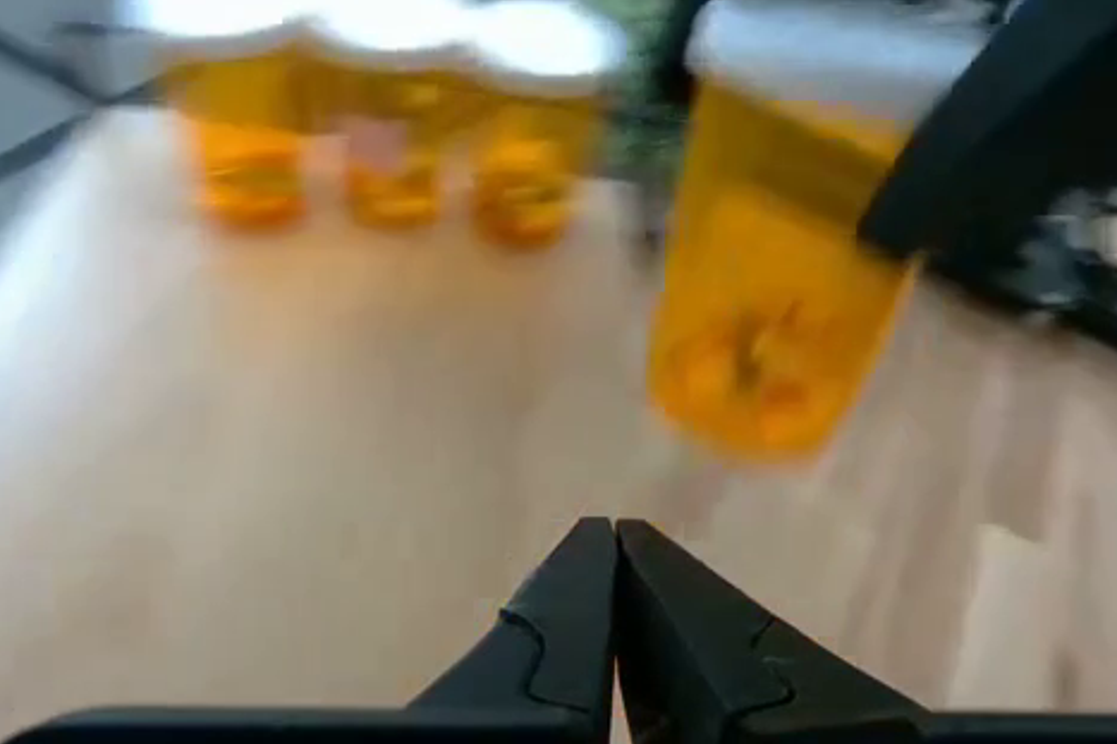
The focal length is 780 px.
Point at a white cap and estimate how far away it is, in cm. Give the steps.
Pixel: (541, 49)
Endpoints: (467, 49), (623, 49)
Apparent size = 623 - 467 = 156 px
Actual size ≈ 4.5 cm
Distance from the camera = focal length × actual size / apparent size = 780 × 4.5 / 156 = 22.5 cm
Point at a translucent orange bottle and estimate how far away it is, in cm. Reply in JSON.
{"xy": [823, 68], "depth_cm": 13.4}
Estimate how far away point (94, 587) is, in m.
0.18
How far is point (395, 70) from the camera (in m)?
0.21
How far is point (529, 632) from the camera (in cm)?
7.0
